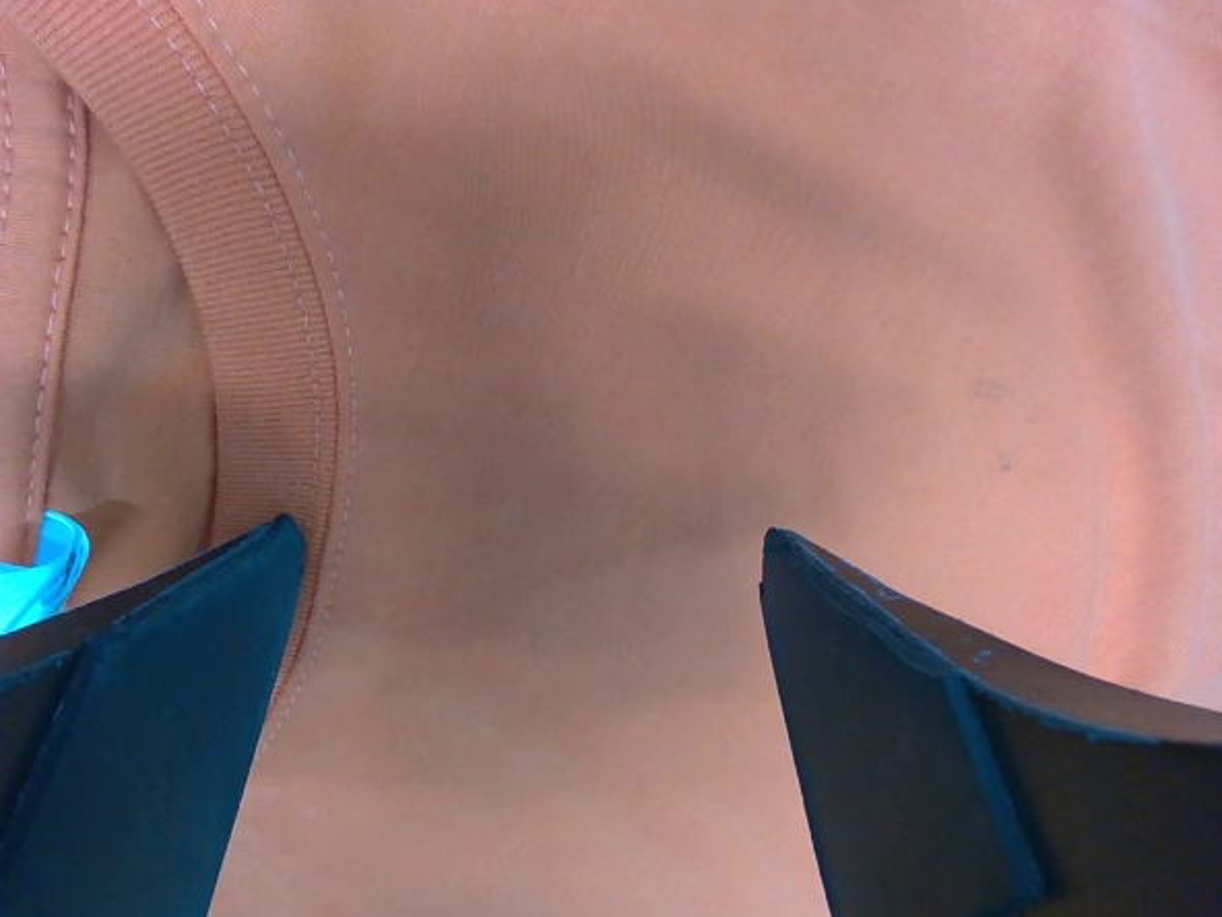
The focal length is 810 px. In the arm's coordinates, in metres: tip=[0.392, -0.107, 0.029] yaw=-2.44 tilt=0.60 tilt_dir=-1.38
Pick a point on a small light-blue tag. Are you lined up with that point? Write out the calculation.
Small light-blue tag: at (5, 587)
Spot straight below the gripper: (505, 509)
Error right in the image: about -0.082 m
Error up in the image: about 0.007 m, ignoring height (the point only appears below the landing spot because of the viewpoint)
Image right, in the arm's axes = (cos(yaw), sin(yaw)) = (cos(-2.44), sin(-2.44)) = (-0.764, -0.645)
Image up, in the arm's axes = (-sin(yaw), cos(yaw)) = (0.645, -0.764)
Move = error right * image right + error up * image up = -0.082 * (-0.764, -0.645) + 0.007 * (0.645, -0.764) = (0.067, 0.048) m
Goal = tip + move = (0.392, -0.107) + (0.067, 0.048) = (0.459, -0.059) m
Distance to move = sqrt(0.067^2 + 0.048^2) = 0.082 m
Lined up (within 0.02 m)? 0.082 >= 0.02, so no
